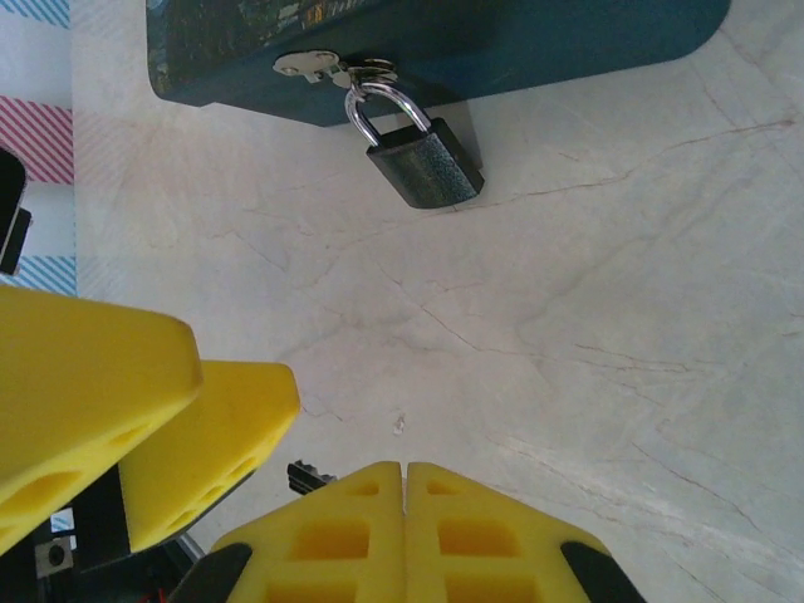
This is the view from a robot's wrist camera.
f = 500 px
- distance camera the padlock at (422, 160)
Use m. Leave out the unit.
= 0.157
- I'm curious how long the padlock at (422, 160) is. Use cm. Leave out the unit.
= 5.0
